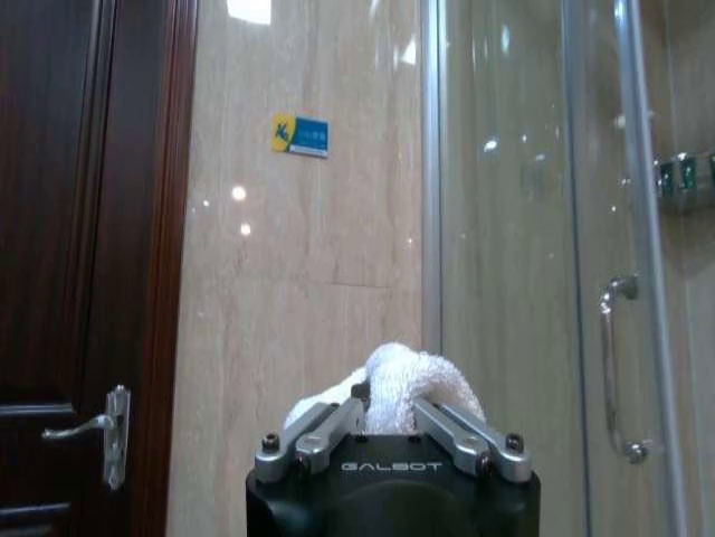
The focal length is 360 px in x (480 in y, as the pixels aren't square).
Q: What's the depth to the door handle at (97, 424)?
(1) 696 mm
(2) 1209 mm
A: 1
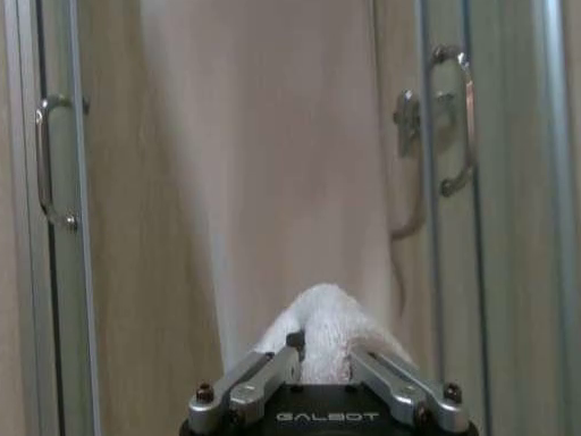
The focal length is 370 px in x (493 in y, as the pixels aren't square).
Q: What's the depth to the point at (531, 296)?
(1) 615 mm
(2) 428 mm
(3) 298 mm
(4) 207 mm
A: 1
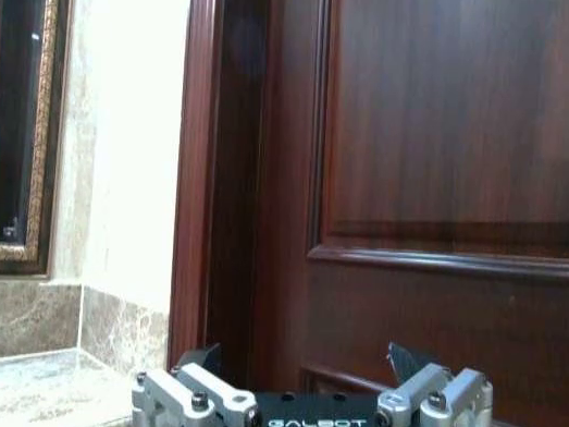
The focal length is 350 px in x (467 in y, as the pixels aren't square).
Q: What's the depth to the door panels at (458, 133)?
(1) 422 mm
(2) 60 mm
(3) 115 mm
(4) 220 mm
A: 1
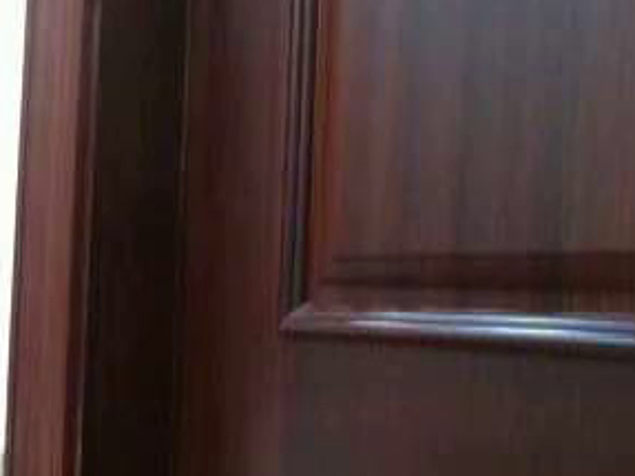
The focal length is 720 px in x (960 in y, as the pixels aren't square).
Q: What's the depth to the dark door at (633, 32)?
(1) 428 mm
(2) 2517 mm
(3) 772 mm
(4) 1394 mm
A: 1
